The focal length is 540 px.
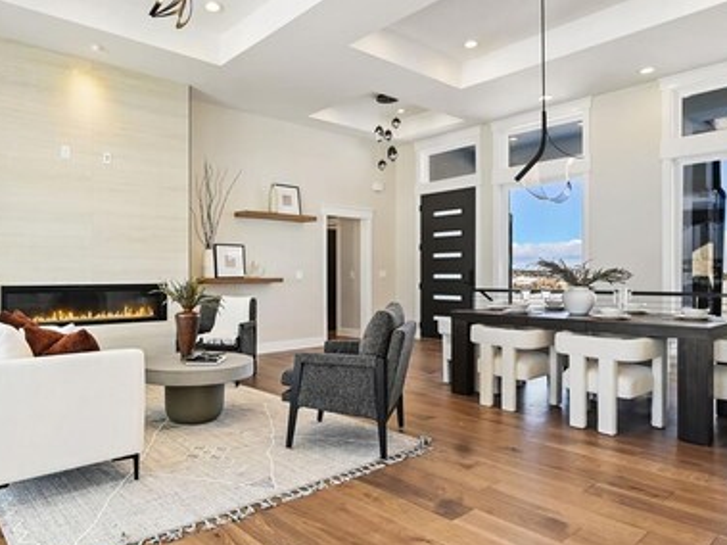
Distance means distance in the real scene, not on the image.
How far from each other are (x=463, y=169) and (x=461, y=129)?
0.60 m

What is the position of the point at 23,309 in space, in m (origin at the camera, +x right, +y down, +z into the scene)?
(-3.25, 0.36, 4.86)

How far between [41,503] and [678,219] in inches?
253

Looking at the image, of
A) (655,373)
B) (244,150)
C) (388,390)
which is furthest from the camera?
(244,150)

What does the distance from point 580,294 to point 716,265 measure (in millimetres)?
2365

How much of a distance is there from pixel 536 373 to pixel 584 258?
114 inches

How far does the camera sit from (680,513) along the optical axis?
2.54m

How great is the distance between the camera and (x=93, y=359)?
2.53 m

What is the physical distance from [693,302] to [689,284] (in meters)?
0.19

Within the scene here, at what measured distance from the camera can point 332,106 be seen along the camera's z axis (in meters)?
7.34

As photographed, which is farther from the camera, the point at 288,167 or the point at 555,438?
the point at 288,167

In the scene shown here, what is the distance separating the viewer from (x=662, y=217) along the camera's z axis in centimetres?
618

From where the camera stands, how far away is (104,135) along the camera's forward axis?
5.42 metres

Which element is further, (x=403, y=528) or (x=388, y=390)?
(x=388, y=390)

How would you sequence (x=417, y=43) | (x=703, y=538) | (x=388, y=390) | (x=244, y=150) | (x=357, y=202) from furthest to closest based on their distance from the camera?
(x=357, y=202), (x=244, y=150), (x=417, y=43), (x=388, y=390), (x=703, y=538)

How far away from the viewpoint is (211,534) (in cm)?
219

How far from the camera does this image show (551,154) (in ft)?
24.0

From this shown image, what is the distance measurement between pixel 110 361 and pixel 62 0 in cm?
364

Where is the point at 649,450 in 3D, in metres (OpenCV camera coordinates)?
(1.79, 1.13, 3.47)

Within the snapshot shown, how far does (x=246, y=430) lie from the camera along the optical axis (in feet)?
11.9

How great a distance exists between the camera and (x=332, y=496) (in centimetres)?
263

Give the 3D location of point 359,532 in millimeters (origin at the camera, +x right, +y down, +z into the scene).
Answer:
(-23, 1126, 2261)

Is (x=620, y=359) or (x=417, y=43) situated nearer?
(x=620, y=359)
